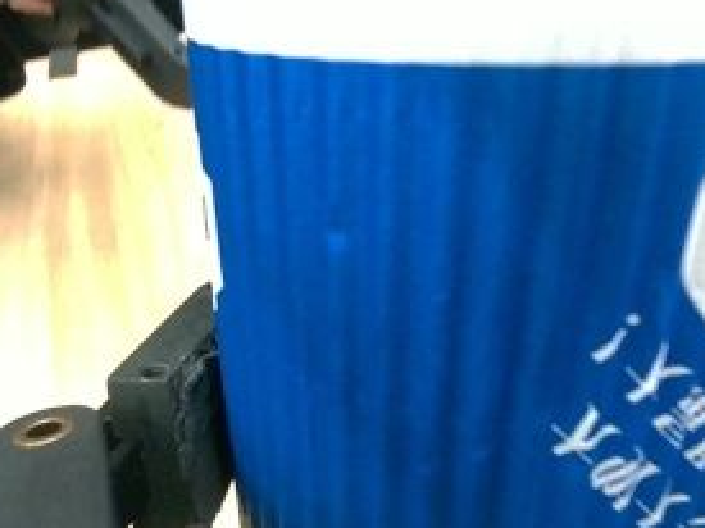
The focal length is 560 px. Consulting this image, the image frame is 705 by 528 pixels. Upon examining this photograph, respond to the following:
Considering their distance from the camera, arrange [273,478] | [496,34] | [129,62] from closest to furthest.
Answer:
[496,34] < [273,478] < [129,62]

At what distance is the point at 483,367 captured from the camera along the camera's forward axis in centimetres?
4.8

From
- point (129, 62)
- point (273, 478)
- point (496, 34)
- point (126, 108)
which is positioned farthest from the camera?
point (126, 108)

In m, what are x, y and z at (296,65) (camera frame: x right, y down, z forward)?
(-0.004, -0.016, 0.045)

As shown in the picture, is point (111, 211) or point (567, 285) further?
point (111, 211)

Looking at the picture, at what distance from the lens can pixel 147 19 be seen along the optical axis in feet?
0.637

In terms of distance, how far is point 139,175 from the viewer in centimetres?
35.9

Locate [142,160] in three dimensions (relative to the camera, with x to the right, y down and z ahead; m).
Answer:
(-0.131, -0.066, 0.370)

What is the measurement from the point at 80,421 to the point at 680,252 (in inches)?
2.59

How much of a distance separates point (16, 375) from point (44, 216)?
110mm

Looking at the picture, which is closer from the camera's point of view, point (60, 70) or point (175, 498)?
point (175, 498)

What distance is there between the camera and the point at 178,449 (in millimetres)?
70

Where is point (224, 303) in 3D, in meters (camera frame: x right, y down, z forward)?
(-0.014, 0.004, 0.063)

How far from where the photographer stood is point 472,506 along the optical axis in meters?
0.053

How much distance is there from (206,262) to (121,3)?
139mm

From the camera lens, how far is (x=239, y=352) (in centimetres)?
6.3

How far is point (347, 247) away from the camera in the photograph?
4.8cm

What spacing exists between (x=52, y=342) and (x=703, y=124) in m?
0.289

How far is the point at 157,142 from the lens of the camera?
383mm

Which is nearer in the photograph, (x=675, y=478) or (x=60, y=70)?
(x=675, y=478)

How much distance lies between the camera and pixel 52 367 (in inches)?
10.34

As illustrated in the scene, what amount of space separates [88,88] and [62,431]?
0.430 meters
